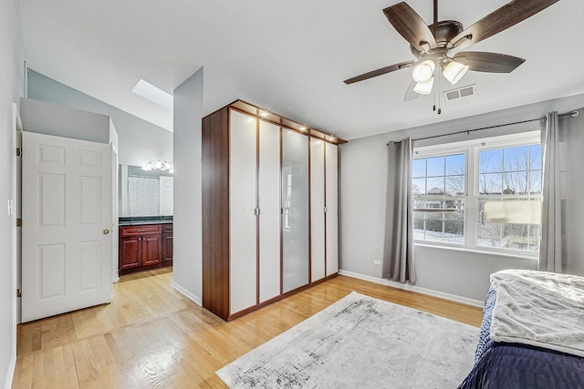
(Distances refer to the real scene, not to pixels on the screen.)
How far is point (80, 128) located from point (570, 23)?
4.95 metres

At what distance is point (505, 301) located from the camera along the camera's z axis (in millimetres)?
1510

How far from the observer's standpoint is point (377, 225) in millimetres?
4102

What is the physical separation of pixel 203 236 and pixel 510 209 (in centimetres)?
385

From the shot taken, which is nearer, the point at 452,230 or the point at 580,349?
the point at 580,349

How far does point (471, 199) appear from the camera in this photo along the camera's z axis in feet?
11.1

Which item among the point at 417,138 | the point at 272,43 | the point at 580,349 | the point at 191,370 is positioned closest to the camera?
the point at 580,349

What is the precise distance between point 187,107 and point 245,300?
265 cm

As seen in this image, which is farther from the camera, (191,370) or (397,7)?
(191,370)

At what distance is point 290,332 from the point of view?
2.46 m

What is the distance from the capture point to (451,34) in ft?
5.27

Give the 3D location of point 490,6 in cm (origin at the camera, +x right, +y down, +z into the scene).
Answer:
(139, -132, 173)

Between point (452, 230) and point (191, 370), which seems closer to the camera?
point (191, 370)

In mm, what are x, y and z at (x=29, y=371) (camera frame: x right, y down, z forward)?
(-2002, 1351, 1886)

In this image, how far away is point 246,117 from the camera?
290 cm

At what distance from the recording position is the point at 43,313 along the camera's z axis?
8.95ft

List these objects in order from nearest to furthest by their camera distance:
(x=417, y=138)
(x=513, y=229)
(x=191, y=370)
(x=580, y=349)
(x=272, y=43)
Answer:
(x=580, y=349)
(x=191, y=370)
(x=272, y=43)
(x=513, y=229)
(x=417, y=138)

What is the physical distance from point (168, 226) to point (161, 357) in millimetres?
3071

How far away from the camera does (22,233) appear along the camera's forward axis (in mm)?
2637

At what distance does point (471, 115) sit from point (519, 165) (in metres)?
0.85

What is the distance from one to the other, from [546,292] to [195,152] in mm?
3594

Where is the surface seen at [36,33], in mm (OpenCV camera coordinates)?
(-3081, -1944, 2975)

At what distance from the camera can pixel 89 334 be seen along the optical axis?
7.90 ft
